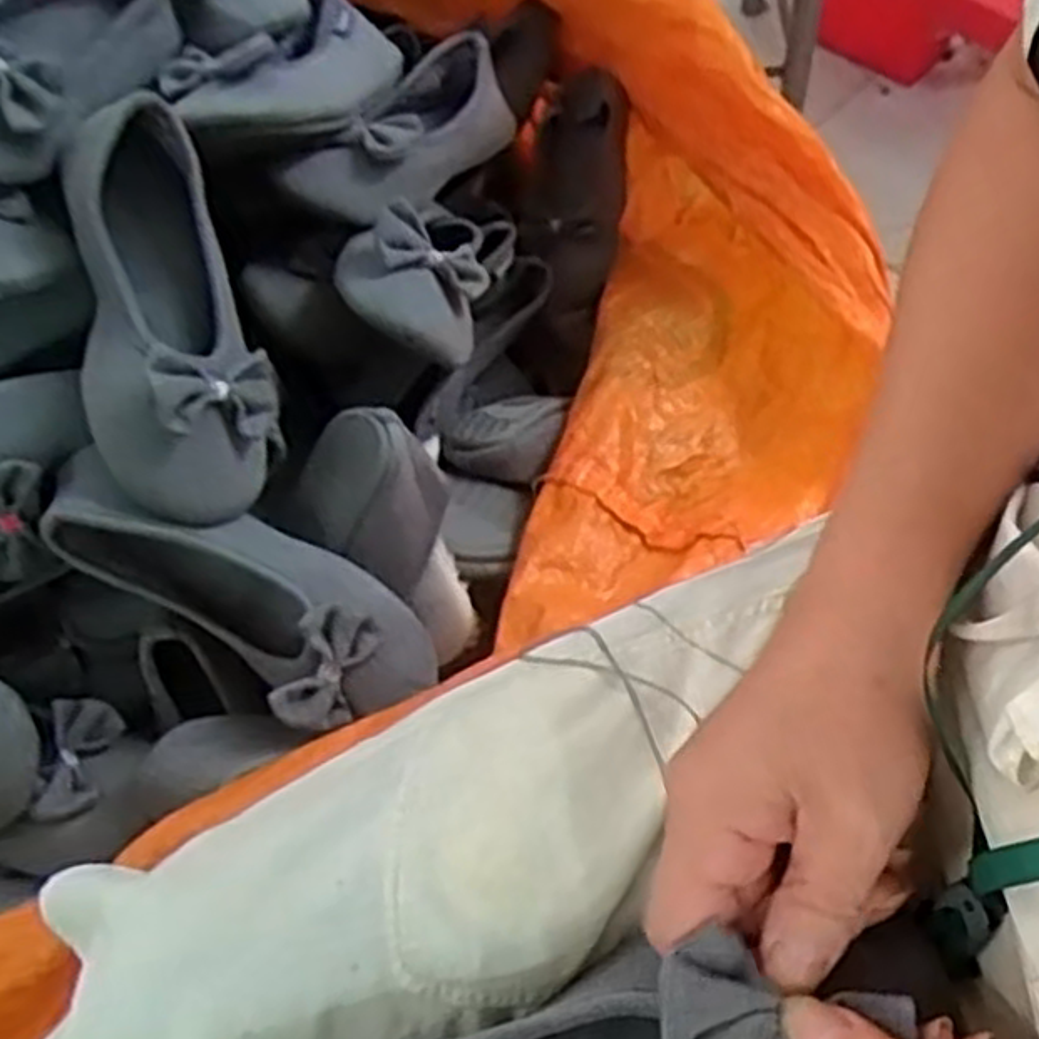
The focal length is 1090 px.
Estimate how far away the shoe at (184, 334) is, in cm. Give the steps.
Edge pixels: (88, 120), (232, 521)
Real size across the view ≈ 24.1 cm
Size in the image = sqrt((232 - 88)^2 + (521 - 120)^2) = 426 px
Depth = focal length * real size / size in the image = 1090 * 24.1 / 426 = 61.7 cm
